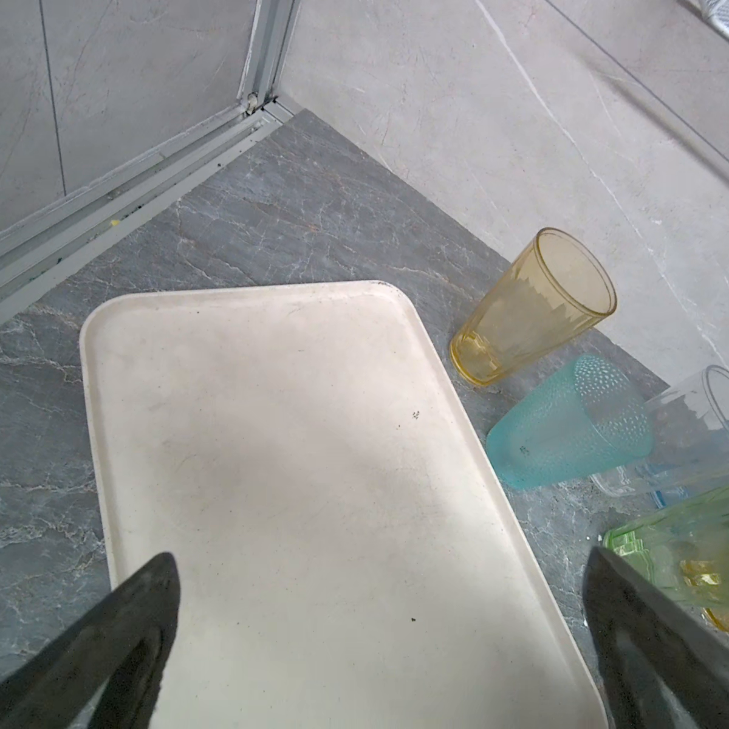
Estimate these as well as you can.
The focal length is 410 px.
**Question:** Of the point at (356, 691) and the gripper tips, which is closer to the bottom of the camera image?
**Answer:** The point at (356, 691) is nearer the bottom of the camera image than the gripper tips.

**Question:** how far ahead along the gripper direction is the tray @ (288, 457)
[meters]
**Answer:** The tray @ (288, 457): 0.163 m.

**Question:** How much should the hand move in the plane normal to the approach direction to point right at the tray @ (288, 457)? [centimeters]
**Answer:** Go 6.6 cm to the left and 10.6 cm down.

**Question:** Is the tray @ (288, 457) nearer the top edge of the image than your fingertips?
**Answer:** Yes.

